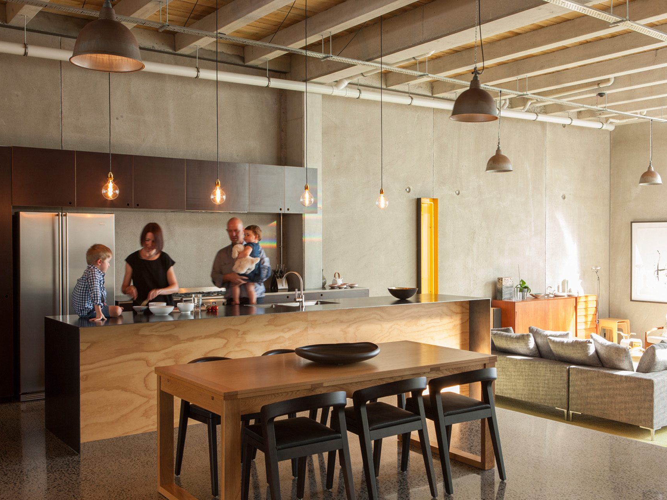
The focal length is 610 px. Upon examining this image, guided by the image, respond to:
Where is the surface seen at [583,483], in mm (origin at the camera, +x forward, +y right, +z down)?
(3921, 1597, 1496)

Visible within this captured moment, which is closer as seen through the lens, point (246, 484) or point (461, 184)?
point (246, 484)

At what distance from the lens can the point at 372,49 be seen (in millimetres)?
7285

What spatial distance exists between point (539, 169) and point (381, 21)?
5.63 metres

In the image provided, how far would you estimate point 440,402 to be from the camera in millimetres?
3787

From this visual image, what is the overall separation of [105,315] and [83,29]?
2.45 m

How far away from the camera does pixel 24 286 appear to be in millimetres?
6126

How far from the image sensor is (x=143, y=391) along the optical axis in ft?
16.4

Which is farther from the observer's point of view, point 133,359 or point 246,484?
point 133,359

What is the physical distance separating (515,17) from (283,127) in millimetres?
3674

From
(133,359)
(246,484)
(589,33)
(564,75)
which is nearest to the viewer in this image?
(246,484)

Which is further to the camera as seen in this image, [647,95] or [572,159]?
[572,159]

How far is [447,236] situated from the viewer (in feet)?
33.4

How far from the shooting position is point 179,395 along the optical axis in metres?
3.58

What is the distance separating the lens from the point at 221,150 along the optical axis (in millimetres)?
7981

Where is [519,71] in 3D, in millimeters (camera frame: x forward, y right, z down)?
(8413, 2558, -2448)

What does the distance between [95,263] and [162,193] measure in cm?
218

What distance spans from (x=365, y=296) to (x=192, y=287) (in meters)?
2.45

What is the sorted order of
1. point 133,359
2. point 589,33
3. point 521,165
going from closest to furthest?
point 133,359
point 589,33
point 521,165

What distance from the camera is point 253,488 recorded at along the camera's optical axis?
12.7ft

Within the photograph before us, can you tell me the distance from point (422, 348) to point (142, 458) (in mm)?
2180

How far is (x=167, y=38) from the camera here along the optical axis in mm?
7504

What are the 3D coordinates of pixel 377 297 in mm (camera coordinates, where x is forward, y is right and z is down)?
(6980, 498, 540)
